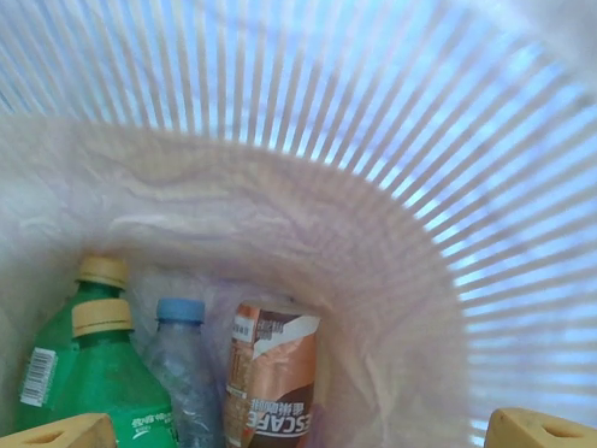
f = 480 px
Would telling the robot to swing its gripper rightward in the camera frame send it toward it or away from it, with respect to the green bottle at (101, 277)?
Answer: Away from it.
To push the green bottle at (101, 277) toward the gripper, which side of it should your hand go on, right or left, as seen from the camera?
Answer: Left.
